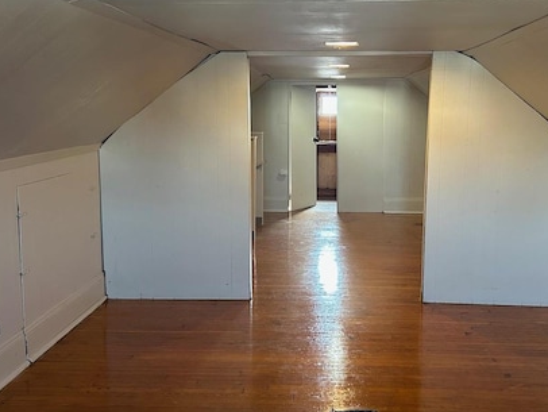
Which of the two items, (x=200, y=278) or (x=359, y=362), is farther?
(x=200, y=278)

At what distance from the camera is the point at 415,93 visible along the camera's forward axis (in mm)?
8351

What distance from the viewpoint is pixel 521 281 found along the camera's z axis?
4.58 meters

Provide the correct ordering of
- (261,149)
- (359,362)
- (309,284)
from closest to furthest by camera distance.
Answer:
1. (359,362)
2. (309,284)
3. (261,149)

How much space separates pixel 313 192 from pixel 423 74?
3.23m

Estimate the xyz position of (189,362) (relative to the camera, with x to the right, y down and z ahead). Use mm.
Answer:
(-520, 975, 3676)

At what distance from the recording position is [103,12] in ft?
8.70

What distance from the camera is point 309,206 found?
940 cm

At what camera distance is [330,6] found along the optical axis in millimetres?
2672

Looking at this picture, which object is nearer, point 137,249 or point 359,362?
point 359,362

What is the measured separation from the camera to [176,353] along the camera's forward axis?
3.82 m

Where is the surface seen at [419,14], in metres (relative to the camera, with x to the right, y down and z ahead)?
(0.73, -0.97, 2.84)

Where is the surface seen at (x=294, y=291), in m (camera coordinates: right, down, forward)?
(0.19, 0.74, 5.08)

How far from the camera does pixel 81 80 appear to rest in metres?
3.23

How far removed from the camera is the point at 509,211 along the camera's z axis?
4.50 meters

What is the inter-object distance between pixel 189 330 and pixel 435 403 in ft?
6.10

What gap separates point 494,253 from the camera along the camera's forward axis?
458cm

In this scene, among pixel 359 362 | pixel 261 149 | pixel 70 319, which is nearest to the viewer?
pixel 359 362

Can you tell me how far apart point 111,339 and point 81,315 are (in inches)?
20.3

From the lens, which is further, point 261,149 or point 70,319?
point 261,149

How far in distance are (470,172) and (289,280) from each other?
193cm

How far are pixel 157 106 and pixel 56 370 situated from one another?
2.12 m

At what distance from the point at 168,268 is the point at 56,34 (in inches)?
104
